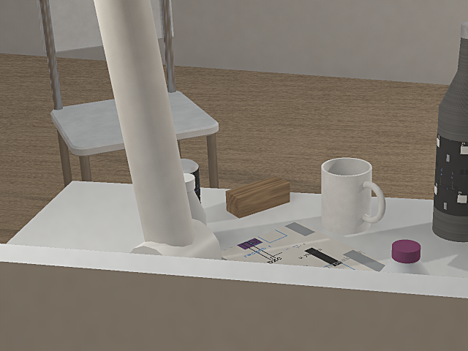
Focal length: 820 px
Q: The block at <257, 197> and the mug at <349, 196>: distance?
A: 0.16 metres
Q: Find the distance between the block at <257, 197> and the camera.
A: 1.26 metres
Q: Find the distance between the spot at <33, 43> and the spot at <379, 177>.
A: 2.90 metres
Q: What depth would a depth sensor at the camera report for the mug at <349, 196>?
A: 1.17 metres
